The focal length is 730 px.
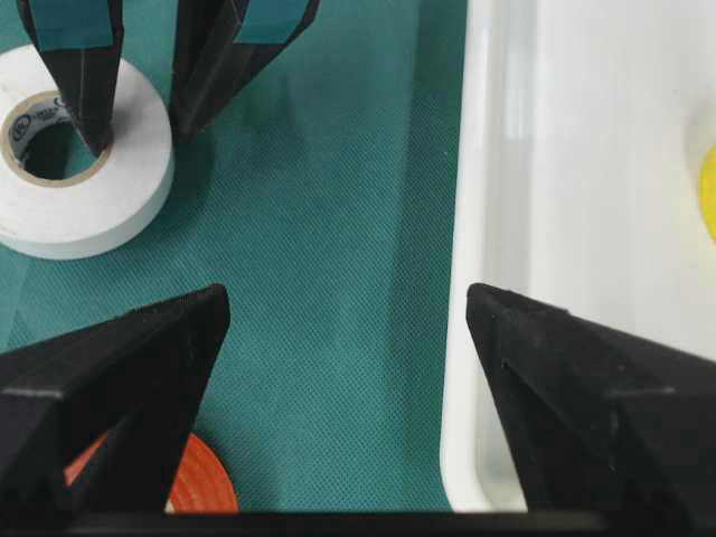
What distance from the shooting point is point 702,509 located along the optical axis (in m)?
0.077

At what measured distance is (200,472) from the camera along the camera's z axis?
230 millimetres

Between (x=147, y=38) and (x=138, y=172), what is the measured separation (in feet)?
0.223

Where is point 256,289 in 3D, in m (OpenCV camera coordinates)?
(-0.035, 0.004, 0.260)

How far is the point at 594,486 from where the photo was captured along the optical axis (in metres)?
0.115

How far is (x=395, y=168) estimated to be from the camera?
28.0cm

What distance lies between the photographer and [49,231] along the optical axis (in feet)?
0.765

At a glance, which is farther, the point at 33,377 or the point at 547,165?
the point at 547,165

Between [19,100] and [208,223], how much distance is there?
75 mm

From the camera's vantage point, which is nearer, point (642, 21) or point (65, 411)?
point (65, 411)

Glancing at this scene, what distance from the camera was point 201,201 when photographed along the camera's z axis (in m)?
0.266

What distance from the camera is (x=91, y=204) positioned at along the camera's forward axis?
23.8 centimetres

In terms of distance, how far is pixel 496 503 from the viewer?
221 millimetres

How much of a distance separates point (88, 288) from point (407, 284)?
113 millimetres

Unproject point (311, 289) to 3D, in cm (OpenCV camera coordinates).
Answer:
(-1.5, 0.4, 26.3)

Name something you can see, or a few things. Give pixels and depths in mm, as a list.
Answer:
- red-orange roll (196,487): 228 mm

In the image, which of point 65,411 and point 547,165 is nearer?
point 65,411

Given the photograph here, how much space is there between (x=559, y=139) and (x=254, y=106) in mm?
122
